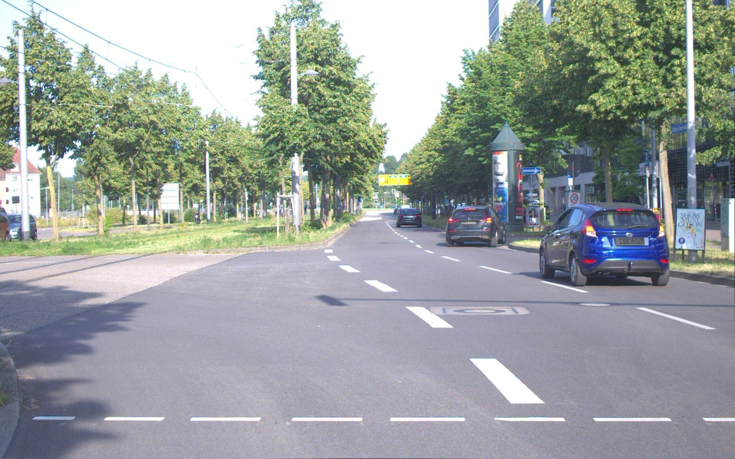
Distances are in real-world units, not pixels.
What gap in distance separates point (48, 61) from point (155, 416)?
166 ft

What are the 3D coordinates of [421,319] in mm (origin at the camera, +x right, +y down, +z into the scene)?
(710, 1185, 16614)

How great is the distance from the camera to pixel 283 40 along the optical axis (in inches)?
2290

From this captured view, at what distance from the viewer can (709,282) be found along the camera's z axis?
23968 millimetres

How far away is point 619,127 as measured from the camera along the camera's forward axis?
39037 mm

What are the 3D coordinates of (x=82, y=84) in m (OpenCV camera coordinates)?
(-12.60, -6.23, 58.52)

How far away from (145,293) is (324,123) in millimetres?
38110

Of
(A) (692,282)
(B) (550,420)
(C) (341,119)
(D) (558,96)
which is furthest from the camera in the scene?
(C) (341,119)

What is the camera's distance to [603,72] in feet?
127

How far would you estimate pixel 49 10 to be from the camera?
58.9 metres

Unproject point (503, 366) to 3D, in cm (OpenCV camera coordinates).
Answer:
(126, 128, 1189)

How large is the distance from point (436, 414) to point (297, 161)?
40816 millimetres

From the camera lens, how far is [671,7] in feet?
122

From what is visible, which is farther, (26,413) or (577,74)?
(577,74)

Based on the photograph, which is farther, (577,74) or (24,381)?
(577,74)

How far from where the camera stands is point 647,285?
74.9ft

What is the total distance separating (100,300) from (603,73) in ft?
77.1

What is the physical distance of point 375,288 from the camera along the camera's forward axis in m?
22.1

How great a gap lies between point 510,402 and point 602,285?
41.2 ft

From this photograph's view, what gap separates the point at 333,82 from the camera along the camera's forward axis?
5797 cm

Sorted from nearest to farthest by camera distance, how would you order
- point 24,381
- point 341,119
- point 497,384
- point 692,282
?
point 24,381 < point 497,384 < point 692,282 < point 341,119

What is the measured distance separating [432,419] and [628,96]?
29172 mm

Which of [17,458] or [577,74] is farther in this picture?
[577,74]
